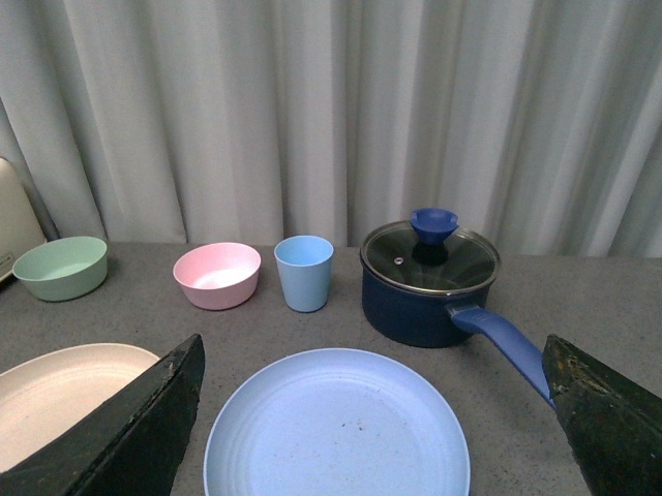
The lateral and vertical move bringing the gripper in line with the blue plate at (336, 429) is 0.3 centimeters left and 27.8 centimeters down.
Measured along the approach axis, the fingertips are short of the blue plate by 18.3 centimeters.
